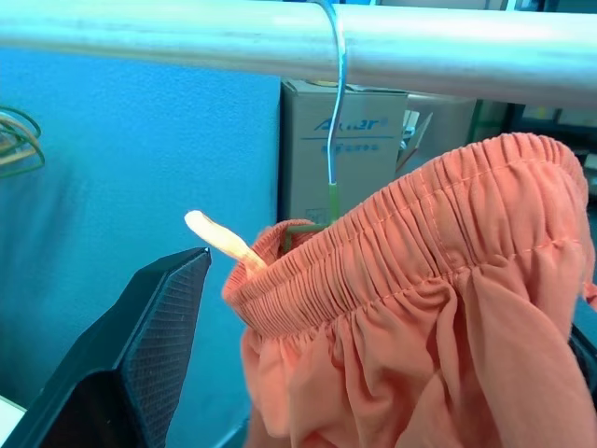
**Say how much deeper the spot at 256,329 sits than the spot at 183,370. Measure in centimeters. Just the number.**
4.3

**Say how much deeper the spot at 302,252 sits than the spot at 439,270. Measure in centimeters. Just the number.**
3.2

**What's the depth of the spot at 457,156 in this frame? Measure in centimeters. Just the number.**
8.2

